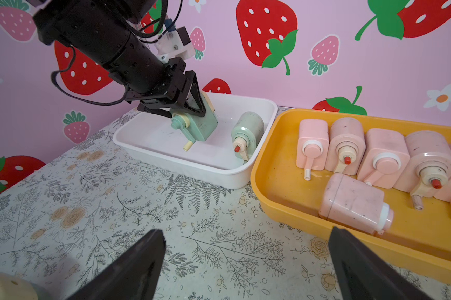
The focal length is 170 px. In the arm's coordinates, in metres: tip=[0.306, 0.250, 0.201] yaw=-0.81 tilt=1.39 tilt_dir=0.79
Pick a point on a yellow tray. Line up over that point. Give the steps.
Yellow tray: at (448, 250)
Spot straight below the gripper: below the image
Gap right in the image ≈ 0.254 m
Gap up in the image ≈ 0.064 m
Image right, in the arm's axes = (cos(yaw), sin(yaw)) = (cos(-0.81), sin(-0.81)) = (0.689, -0.724)
Image up, in the arm's axes = (-sin(yaw), cos(yaw)) = (0.724, 0.689)
Move = gap right * image right + gap up * image up = 0.254 * (0.689, -0.724) + 0.064 * (0.724, 0.689) = (0.221, -0.140) m
Goal = tip + move = (0.306, 0.250) + (0.221, -0.140) = (0.527, 0.110) m
Length of the move = sqrt(0.221^2 + (-0.140)^2) = 0.262 m
Lined up before the move (within 0.02 m)? 0.262 >= 0.02, so no
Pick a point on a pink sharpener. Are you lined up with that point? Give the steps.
Pink sharpener: at (313, 129)
Spot straight below the gripper: below the image
Gap right in the image ≈ 0.114 m
Gap up in the image ≈ 0.231 m
Image right, in the arm's axes = (cos(yaw), sin(yaw)) = (cos(-0.81), sin(-0.81)) = (0.689, -0.724)
Image up, in the arm's axes = (-sin(yaw), cos(yaw)) = (0.724, 0.689)
Move = gap right * image right + gap up * image up = 0.114 * (0.689, -0.724) + 0.231 * (0.724, 0.689) = (0.246, 0.077) m
Goal = tip + move = (0.306, 0.250) + (0.246, 0.077) = (0.552, 0.327) m
Length of the move = sqrt(0.246^2 + 0.077^2) = 0.258 m
Lined up (within 0.02 m)? 0.258 >= 0.02, so no
